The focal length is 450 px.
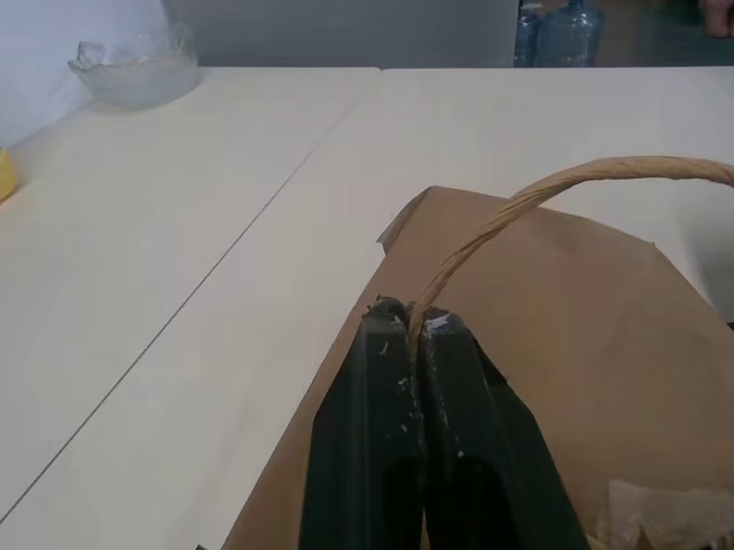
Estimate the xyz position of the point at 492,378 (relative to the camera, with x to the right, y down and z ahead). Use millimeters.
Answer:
(19, 16, 69)

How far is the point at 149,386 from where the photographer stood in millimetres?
252

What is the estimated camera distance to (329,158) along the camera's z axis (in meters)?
0.42

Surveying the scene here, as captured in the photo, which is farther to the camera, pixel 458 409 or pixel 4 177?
pixel 4 177

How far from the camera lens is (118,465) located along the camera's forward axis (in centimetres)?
21.9

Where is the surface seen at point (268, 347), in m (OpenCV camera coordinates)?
(-0.057, 0.042, 0.259)

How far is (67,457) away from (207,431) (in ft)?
0.24

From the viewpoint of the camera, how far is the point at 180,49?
57.7 cm

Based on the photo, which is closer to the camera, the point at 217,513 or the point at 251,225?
the point at 217,513

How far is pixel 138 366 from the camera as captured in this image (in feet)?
0.87

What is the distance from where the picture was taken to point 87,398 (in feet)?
0.82

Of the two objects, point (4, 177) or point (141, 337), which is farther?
point (4, 177)

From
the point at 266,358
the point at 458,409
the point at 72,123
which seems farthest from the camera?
the point at 72,123

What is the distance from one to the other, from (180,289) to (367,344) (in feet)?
0.88

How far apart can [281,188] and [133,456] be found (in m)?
0.24

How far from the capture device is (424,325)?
0.258 ft

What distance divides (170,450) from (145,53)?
1.973 ft

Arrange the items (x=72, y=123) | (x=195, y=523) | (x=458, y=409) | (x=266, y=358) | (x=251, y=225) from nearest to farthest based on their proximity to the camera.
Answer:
(x=458, y=409), (x=195, y=523), (x=266, y=358), (x=251, y=225), (x=72, y=123)

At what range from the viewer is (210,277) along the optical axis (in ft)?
1.03

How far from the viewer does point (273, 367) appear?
0.811 ft

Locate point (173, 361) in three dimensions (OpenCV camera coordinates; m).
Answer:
(-0.114, 0.051, 0.263)

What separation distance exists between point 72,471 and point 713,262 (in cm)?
35.8

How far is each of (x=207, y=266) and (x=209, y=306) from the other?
0.142ft
